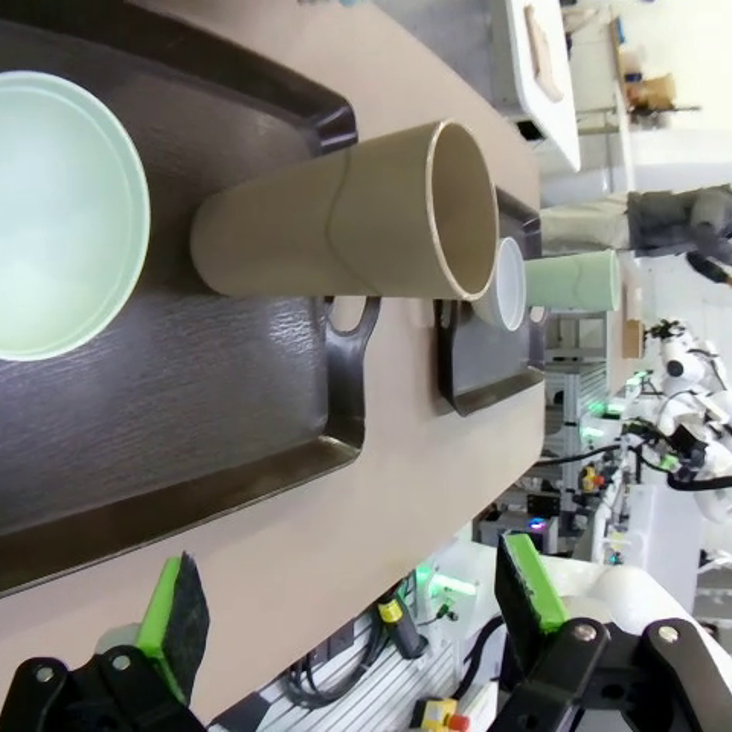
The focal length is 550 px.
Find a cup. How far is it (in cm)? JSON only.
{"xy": [392, 217], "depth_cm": 22.5}
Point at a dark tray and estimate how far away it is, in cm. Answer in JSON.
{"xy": [209, 403], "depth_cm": 32.7}
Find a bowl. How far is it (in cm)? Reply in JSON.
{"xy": [500, 305], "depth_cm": 62.2}
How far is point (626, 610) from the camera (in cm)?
72.2
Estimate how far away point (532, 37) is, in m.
1.054
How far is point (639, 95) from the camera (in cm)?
368.3
